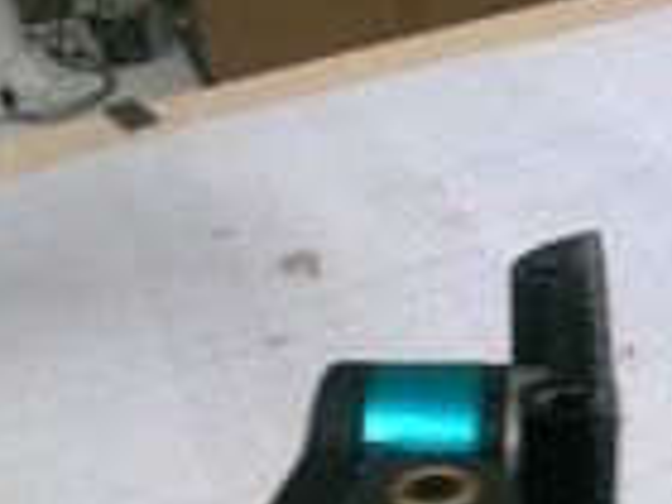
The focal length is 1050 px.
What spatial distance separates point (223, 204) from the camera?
527 mm

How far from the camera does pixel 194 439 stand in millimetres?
380

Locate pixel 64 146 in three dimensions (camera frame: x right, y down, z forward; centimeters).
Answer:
(-14.9, -5.9, 63.3)

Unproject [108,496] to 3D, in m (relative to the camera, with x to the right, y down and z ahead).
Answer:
(-0.073, 0.081, 0.363)

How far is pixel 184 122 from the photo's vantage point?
668mm

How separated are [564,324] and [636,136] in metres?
0.454

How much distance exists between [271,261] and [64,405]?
0.108 metres

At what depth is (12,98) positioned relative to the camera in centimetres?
225.8

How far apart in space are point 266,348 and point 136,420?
55 millimetres

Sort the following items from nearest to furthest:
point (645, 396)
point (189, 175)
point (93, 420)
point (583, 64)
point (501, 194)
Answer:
1. point (645, 396)
2. point (93, 420)
3. point (501, 194)
4. point (189, 175)
5. point (583, 64)

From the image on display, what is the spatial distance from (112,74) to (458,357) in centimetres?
198.0

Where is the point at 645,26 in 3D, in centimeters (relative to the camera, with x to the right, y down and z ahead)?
(19.4, -14.2, 63.8)

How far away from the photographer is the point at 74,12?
7.671 ft

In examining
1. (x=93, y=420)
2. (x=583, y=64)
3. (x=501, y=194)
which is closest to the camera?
(x=93, y=420)

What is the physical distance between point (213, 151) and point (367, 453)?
0.512 meters

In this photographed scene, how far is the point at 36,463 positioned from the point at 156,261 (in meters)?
0.127

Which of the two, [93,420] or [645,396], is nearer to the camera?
[645,396]

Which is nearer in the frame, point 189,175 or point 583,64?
point 189,175

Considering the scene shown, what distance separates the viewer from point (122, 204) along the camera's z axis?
545 millimetres

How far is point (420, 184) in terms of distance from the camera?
1.670ft

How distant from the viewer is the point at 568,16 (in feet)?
2.323

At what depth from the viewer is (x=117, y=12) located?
2.274m
